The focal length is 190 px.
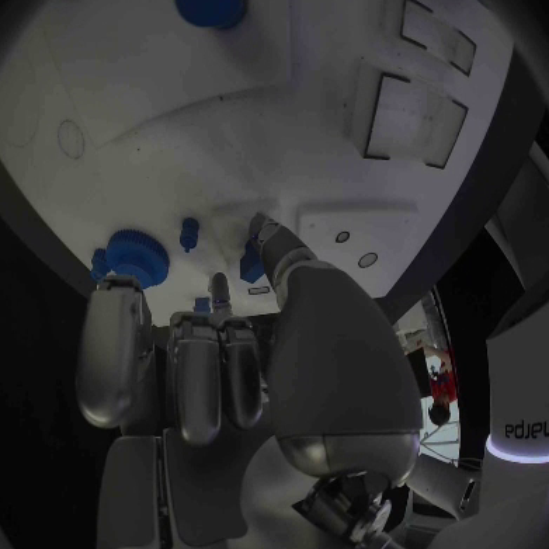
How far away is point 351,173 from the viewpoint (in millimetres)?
125

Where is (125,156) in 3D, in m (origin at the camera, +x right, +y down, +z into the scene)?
(-0.093, -0.063, 0.089)

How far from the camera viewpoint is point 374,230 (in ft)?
0.524

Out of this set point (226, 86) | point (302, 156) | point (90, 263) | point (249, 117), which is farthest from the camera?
point (90, 263)

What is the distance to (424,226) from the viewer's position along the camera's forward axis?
16.9cm

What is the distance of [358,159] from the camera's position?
118 mm

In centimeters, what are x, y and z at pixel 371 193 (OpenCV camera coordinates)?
(7.9, -5.4, 13.8)

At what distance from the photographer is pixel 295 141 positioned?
10.7cm

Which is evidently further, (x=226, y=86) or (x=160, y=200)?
(x=160, y=200)

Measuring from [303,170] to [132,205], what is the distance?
12.8 cm

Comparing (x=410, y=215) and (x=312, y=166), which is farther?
(x=410, y=215)

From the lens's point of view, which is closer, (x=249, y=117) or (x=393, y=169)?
(x=249, y=117)

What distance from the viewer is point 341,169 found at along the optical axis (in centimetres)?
12.3

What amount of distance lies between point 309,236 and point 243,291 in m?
0.092

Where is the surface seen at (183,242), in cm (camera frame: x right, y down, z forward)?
(-6.9, -2.1, 13.2)

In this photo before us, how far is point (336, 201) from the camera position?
14.2 centimetres

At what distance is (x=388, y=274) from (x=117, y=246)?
0.301 m

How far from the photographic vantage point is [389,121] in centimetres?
9.6

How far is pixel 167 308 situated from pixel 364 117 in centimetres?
26.7

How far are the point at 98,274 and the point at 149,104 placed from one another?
0.138 meters

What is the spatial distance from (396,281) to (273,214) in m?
0.230

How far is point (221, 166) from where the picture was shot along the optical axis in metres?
0.112

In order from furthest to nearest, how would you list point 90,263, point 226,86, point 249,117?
point 90,263 > point 249,117 > point 226,86
